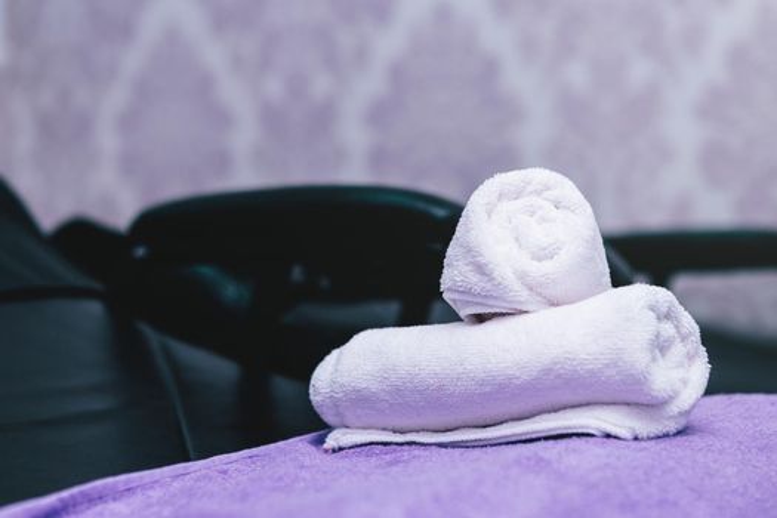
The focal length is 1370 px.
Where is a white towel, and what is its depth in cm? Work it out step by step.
Position in the image: (518, 376)
Endpoints: (311, 397), (705, 355)
Apparent size = √((705 − 311)² + (397 − 355)²) = 396 px
True size ≈ 28.0 cm
Distance from the camera = focal length × true size ÷ apparent size = 1370 × 28.0 ÷ 396 = 96.9 cm
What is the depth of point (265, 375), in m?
1.388
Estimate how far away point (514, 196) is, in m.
1.020
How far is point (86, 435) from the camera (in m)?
1.162
